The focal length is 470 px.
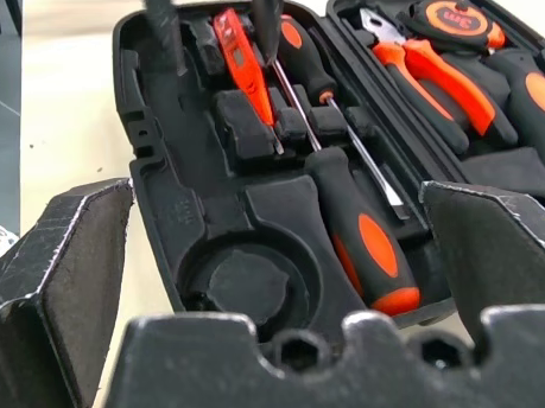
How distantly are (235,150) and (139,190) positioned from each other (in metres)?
0.059

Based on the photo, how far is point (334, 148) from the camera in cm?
24.4

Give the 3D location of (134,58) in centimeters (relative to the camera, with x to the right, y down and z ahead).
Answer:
(-8.3, -8.8, 27.5)

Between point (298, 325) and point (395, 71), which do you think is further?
point (395, 71)

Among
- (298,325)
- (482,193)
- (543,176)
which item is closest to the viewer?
(482,193)

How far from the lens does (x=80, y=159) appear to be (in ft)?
0.830

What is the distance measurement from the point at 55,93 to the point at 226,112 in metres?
0.116

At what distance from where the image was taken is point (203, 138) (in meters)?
0.264

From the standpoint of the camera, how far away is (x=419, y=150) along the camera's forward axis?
0.252 metres

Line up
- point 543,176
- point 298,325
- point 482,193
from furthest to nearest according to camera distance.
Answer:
1. point 543,176
2. point 298,325
3. point 482,193

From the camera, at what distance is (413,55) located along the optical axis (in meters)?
0.305

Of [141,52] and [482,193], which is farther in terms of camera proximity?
[141,52]

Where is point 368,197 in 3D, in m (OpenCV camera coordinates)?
(0.048, -0.004, 0.237)

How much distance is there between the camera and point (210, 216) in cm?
21.9

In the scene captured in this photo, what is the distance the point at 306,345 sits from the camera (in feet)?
0.173

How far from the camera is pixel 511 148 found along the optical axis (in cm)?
27.1

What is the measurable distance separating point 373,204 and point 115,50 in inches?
6.86

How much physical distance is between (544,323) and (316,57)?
26.6 cm

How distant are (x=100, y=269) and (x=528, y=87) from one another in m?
0.295

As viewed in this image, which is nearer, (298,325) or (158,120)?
(298,325)

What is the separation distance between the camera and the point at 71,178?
24.3 centimetres

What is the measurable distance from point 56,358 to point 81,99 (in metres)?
0.255

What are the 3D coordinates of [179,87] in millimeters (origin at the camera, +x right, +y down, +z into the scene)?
(-58, -74, 289)
